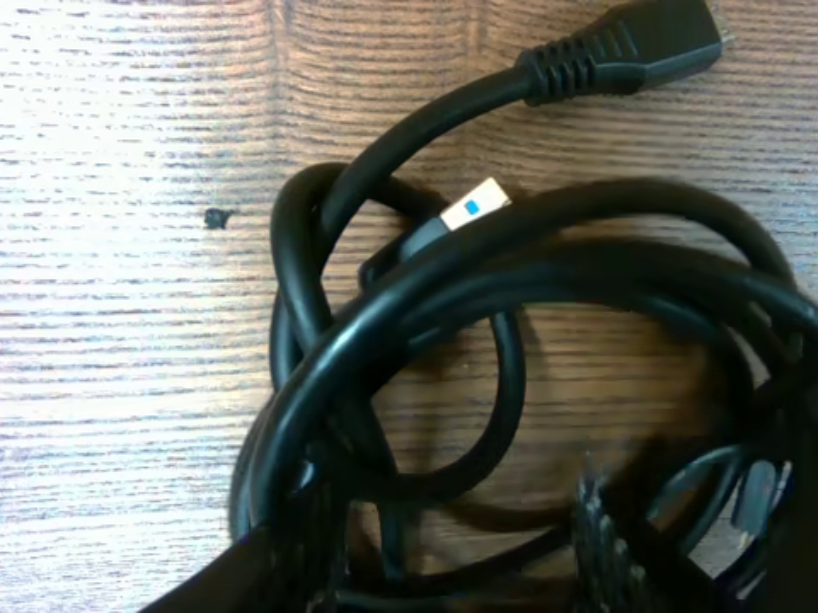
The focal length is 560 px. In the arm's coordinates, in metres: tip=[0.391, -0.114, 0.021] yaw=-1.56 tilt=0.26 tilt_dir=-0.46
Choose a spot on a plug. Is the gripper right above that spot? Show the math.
Plug: pixel (655, 41)
Going straight down, the gripper lands at: (453, 455)
Error right in the image ≈ 0.037 m
Error up in the image ≈ 0.080 m
Image right, in the arm's axes = (cos(yaw), sin(yaw)) = (cos(-1.56), sin(-1.56)) = (0.011, -1.000)
Image up, in the arm's axes = (-sin(yaw), cos(yaw)) = (1.000, 0.011)
Move = error right * image right + error up * image up = 0.037 * (0.011, -1.000) + 0.080 * (1.000, 0.011) = (0.080, -0.036) m
Goal = tip + move = (0.391, -0.114) + (0.080, -0.036) = (0.471, -0.150) m
Length of the move = sqrt(0.080^2 + (-0.036)^2) = 0.088 m
Lined up (within 0.02 m)? 0.088 >= 0.02, so no
